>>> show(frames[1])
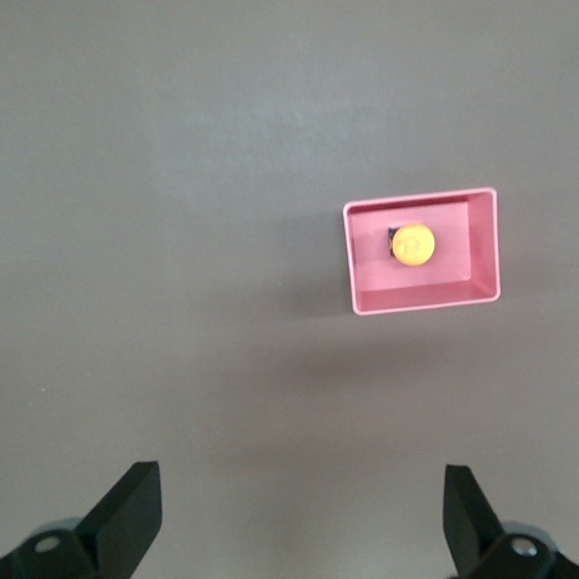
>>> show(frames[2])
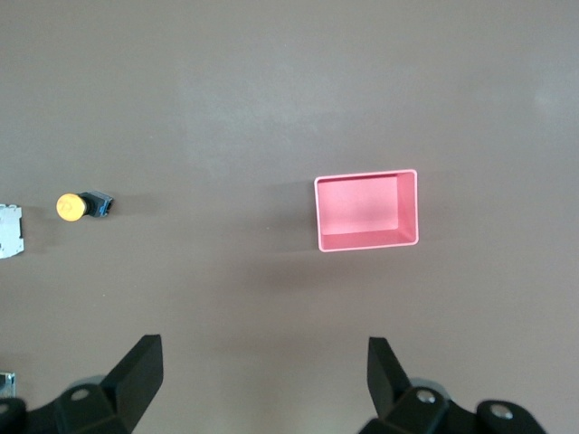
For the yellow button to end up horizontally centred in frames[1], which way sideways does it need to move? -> left
